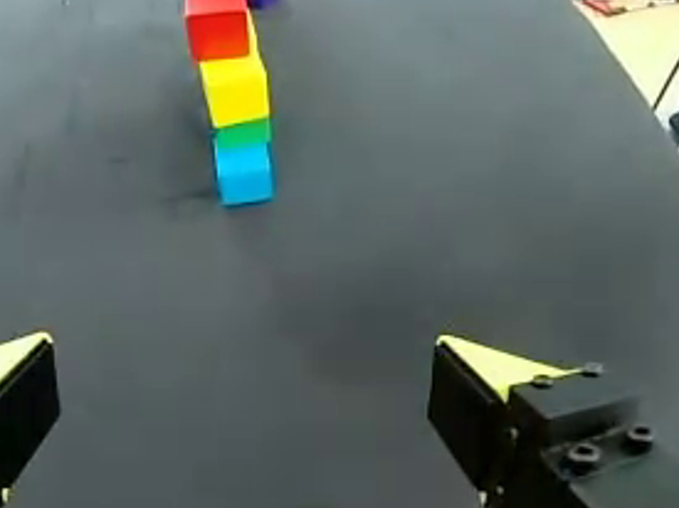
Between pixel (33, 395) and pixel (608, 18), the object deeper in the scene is pixel (608, 18).
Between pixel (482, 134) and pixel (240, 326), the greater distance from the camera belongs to pixel (482, 134).
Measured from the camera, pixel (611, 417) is 81 mm away.
